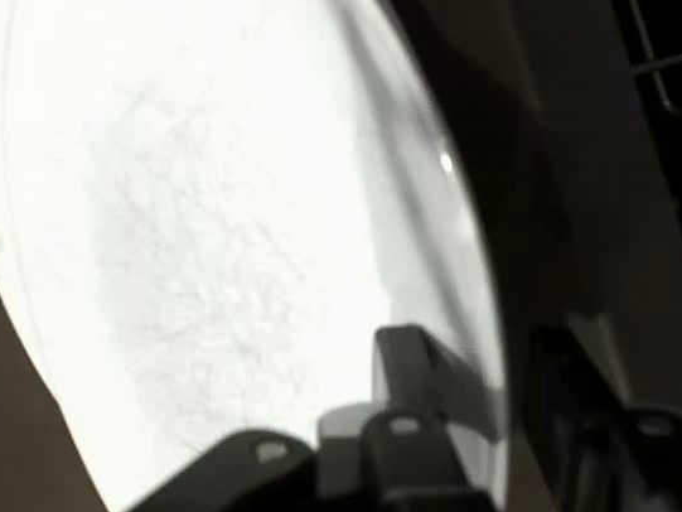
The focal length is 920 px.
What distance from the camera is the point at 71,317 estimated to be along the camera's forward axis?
30.3cm

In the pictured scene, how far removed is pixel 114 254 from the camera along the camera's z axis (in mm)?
283

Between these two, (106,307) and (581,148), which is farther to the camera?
(106,307)

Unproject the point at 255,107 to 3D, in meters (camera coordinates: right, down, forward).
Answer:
(-0.020, -0.035, 0.218)

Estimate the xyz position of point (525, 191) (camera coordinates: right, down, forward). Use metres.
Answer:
(0.039, -0.013, 0.197)

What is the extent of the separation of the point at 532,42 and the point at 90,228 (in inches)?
6.11

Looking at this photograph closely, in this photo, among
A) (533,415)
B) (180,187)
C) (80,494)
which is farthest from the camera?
(80,494)

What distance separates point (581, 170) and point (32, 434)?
312mm

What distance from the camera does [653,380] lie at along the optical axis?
7.93 inches

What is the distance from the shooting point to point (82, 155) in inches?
11.04

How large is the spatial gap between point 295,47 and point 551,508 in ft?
0.388

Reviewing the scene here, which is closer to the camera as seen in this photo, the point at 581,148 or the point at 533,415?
the point at 533,415

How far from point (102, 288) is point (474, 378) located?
151 millimetres

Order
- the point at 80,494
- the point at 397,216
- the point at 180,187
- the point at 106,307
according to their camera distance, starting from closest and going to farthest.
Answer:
the point at 397,216 < the point at 180,187 < the point at 106,307 < the point at 80,494

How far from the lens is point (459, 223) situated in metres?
0.178

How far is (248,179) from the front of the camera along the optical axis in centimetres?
22.8

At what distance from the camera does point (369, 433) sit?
0.127 m

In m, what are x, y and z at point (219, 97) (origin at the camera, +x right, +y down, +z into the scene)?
(-0.030, -0.038, 0.226)

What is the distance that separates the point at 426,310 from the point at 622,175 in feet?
0.176

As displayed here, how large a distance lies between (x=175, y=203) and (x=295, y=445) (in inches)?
5.69

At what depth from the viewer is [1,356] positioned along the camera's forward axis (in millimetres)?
422

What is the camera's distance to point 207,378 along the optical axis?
10.44 inches

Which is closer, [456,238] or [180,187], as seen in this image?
[456,238]
